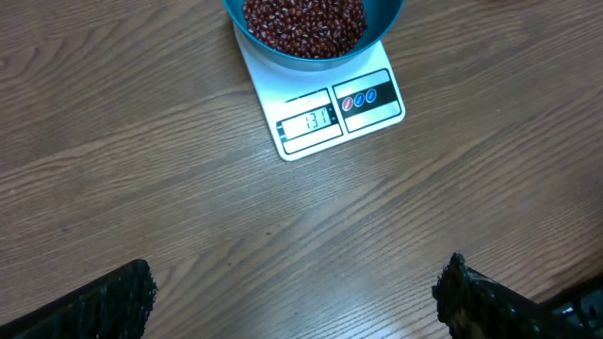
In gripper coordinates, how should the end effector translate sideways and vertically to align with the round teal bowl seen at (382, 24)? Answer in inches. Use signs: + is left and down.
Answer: (-3.0, -2.7)
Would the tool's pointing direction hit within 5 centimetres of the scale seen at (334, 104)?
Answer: Yes
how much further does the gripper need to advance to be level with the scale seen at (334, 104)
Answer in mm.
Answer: 266
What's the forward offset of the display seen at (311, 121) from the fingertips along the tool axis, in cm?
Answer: 25.5
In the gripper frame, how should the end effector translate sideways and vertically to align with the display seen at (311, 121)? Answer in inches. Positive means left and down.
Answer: (-0.4, 1.1)
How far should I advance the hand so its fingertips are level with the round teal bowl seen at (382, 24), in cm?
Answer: 24.7
